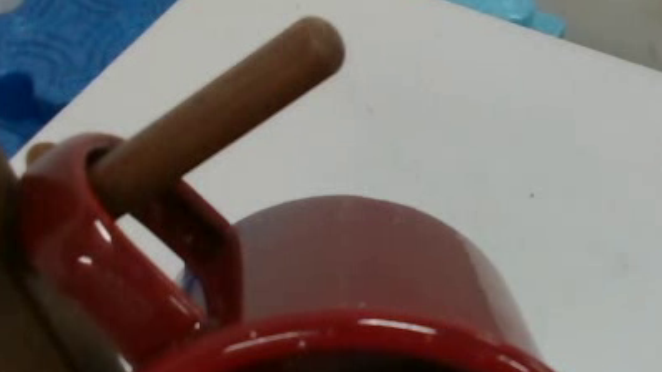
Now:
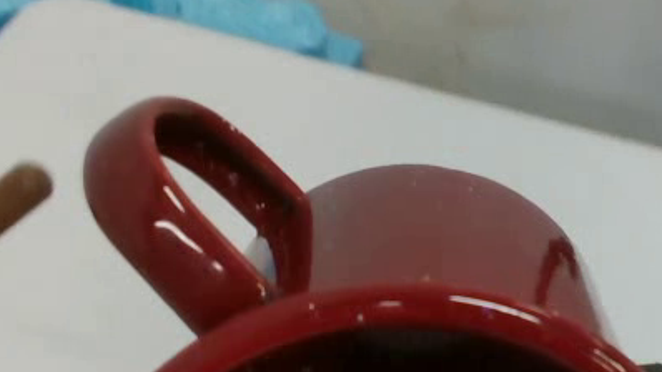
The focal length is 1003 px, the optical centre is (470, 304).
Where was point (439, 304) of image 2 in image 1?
moved
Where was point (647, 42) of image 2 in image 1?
out of view
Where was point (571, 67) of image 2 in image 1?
out of view
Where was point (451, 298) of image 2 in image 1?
moved
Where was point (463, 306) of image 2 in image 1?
moved
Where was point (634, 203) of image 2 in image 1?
out of view
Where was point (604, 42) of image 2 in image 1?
out of view
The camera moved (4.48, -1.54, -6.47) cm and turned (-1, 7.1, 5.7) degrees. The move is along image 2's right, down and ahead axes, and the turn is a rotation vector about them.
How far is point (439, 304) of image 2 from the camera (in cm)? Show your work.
In image 1: it moved, so can't triangulate
Depth ≈ 13.0 cm
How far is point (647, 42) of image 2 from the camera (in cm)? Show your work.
In image 1: out of view, so can't triangulate
Depth ≈ 108.2 cm
